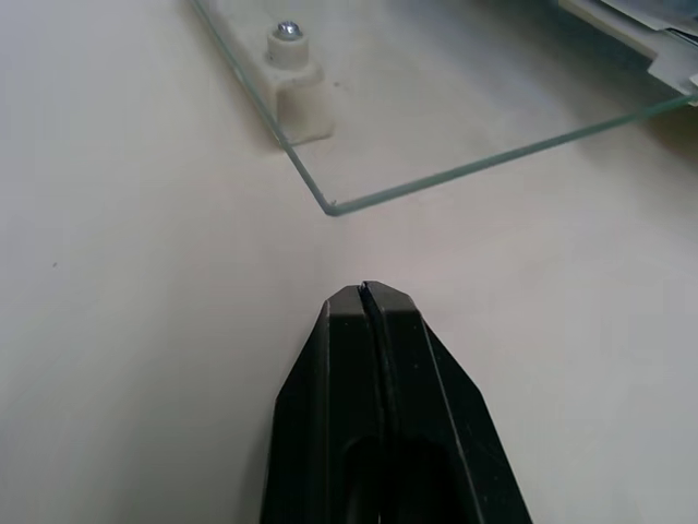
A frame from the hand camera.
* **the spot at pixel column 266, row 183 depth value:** 5 in.
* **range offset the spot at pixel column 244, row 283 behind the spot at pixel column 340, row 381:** 2 in.
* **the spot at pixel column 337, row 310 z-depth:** 3 in.
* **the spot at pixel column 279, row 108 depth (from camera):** 5 in.
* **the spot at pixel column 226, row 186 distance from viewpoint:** 5 in.
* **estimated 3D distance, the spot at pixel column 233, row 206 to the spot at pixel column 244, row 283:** 1 in.
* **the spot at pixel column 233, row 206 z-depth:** 5 in.
